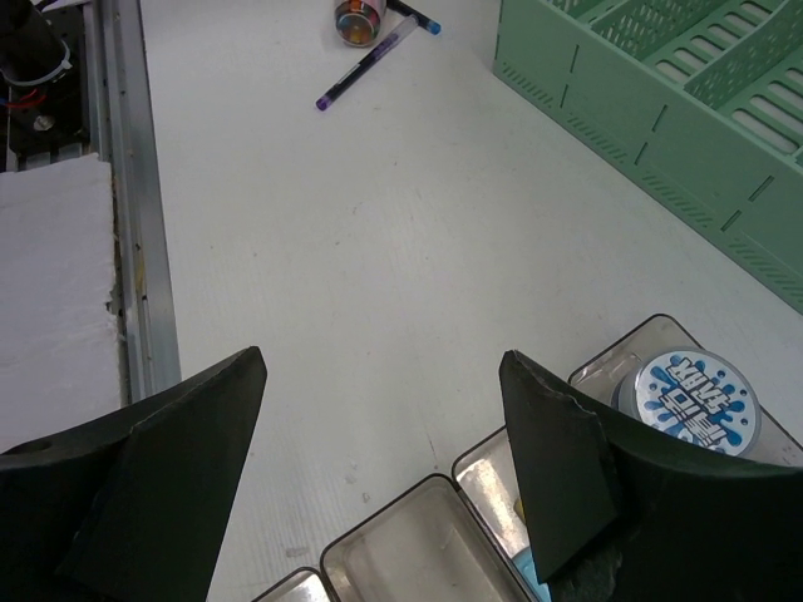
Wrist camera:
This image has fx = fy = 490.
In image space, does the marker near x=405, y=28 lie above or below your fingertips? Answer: above
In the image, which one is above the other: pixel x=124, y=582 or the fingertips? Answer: the fingertips
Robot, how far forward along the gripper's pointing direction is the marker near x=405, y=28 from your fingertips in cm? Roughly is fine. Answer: about 44 cm
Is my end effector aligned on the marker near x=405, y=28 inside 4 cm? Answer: no
